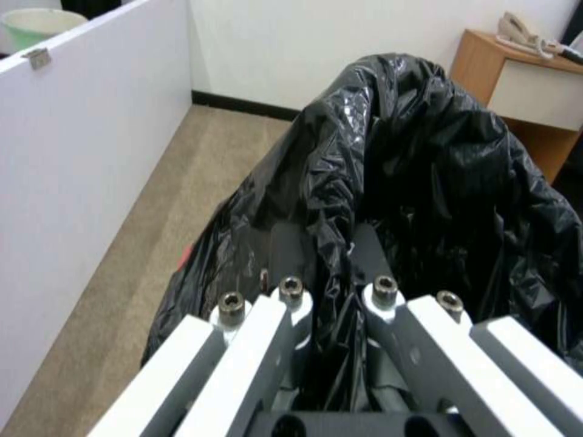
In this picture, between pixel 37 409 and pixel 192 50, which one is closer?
pixel 37 409

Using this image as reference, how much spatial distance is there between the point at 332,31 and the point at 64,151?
42.58 inches

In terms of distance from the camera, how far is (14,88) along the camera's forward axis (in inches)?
19.29

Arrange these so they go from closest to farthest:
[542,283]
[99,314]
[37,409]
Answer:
[542,283] → [37,409] → [99,314]

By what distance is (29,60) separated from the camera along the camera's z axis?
51.5cm

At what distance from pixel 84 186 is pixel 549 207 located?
81.9 cm

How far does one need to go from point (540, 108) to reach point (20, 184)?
1529 mm

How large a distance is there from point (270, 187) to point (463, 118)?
0.402ft

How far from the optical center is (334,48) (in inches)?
52.45

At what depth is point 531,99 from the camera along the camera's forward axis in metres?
1.067

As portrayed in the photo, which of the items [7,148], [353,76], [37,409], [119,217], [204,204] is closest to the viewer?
[353,76]

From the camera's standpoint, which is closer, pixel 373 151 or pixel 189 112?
pixel 373 151

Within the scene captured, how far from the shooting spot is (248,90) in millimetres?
1431

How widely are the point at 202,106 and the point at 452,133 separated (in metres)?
1.428

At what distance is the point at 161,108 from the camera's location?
1099mm

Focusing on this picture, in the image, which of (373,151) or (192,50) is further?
(192,50)

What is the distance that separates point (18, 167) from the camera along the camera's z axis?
0.510 meters

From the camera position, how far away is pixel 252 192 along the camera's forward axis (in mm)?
155

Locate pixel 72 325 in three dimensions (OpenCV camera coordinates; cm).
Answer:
(-49.5, 19.0, 66.1)

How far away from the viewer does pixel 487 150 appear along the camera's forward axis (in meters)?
0.180

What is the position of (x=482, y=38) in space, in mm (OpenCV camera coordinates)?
(750, -515, 1146)

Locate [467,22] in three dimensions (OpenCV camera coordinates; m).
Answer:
(0.761, -0.619, 1.263)

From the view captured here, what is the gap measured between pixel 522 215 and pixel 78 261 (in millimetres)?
820
